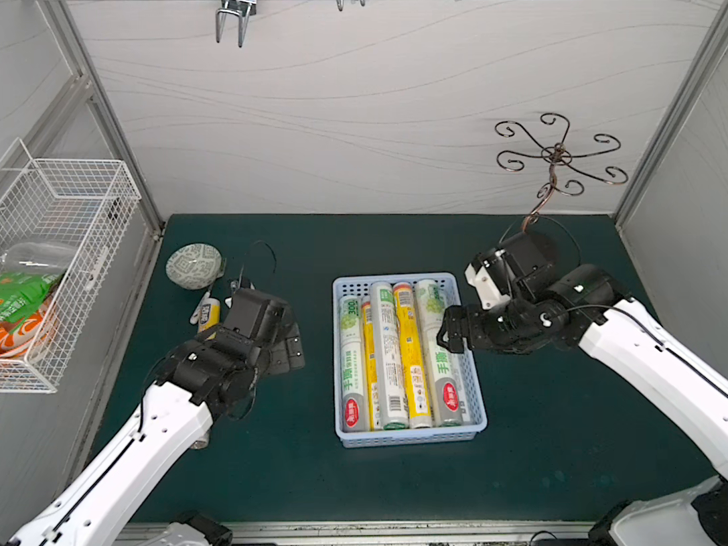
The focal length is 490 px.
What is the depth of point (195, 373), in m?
0.518
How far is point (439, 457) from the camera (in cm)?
86.2
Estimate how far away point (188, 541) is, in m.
0.615
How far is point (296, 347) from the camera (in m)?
0.721
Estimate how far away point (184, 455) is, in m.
0.502
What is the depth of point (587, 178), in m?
0.859
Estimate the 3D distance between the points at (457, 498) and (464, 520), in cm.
3.5
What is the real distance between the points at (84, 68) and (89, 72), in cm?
1.3
